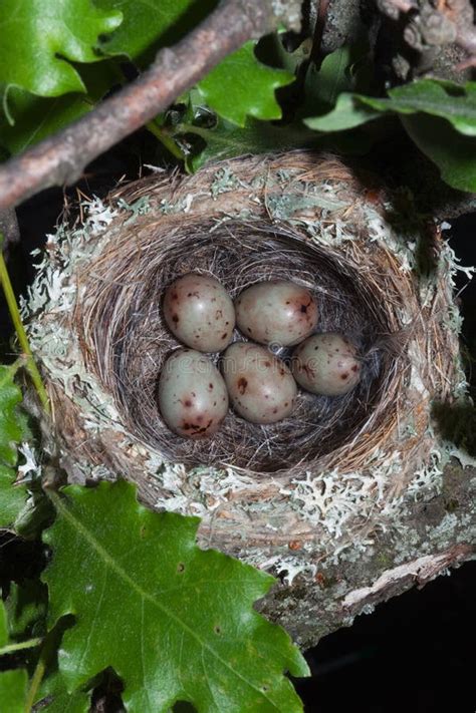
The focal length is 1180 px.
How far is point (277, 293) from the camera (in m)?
0.257
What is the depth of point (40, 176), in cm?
15.3
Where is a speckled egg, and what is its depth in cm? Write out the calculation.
Location: (192, 395)
Endpoints: (182, 349), (201, 437)
Size in pixels = √((201 − 182)² + (437 − 349)²) = 90 px
Real size ≈ 1.9 cm
Depth = focal length × real size / size in pixels = 1180 × 1.9 / 90 = 24.9 cm
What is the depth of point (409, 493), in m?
0.228
